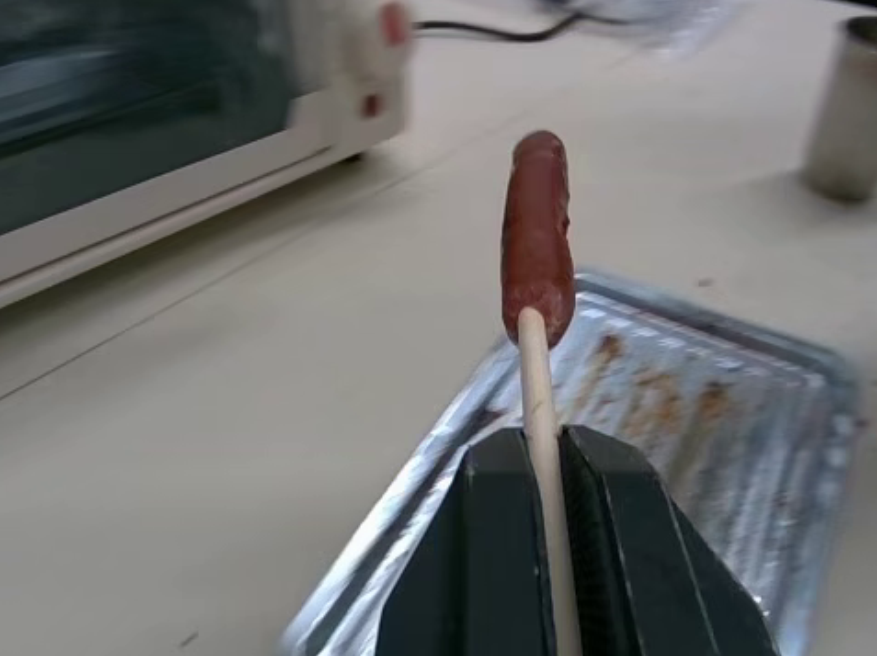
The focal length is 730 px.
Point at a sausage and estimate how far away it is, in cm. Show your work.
Position in the image: (535, 252)
Endpoints: (503, 240), (565, 238)
Span in pixels = √((565 − 503)² + (240 − 238)²) = 62 px
True span ≈ 1.2 cm
Depth = focal length × true span ÷ span in pixels = 730 × 1.2 ÷ 62 = 14.1 cm
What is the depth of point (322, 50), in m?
0.325
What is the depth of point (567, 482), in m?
0.088
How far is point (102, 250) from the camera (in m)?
0.289
